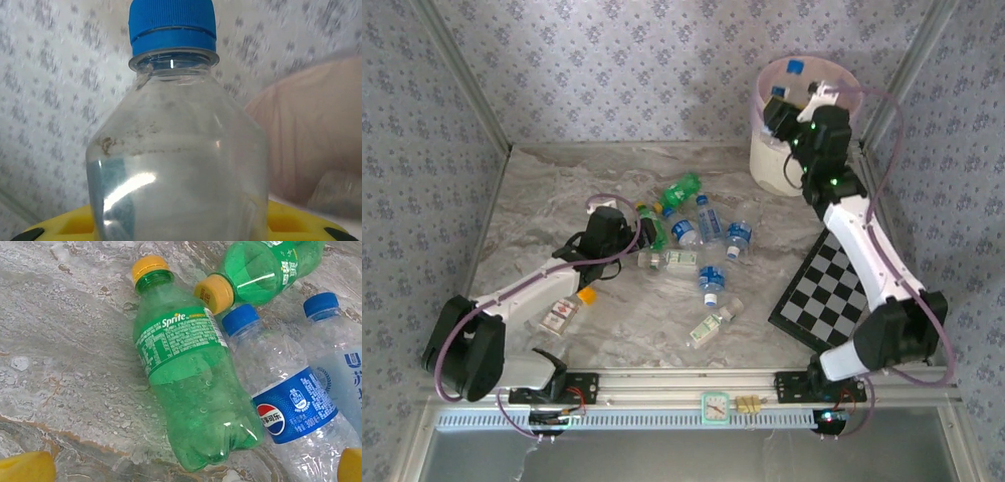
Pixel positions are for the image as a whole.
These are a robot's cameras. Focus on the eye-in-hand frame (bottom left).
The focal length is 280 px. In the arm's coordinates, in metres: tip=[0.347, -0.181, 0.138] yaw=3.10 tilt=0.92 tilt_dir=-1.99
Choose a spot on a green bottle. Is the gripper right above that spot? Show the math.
Green bottle: at (187, 381)
Spot straight below the gripper: (120, 470)
Gap right in the picture ≈ 0.025 m
Gap up in the picture ≈ 0.051 m
Picture right, in the arm's axes = (cos(yaw), sin(yaw)) = (cos(3.10), sin(3.10)) = (-0.999, 0.042)
Picture up, in the arm's axes = (-sin(yaw), cos(yaw)) = (-0.042, -0.999)
Move = gap right × picture right + gap up × picture up = 0.025 × (-0.999, 0.042) + 0.051 × (-0.042, -0.999) = (-0.027, -0.050) m
Goal = tip + move = (0.347, -0.181) + (-0.027, -0.050) = (0.320, -0.231) m
Length of the move = √((-0.027)² + (-0.050)²) = 0.057 m
Lined up (within 0.02 m)? 0.057 ≥ 0.02, so no
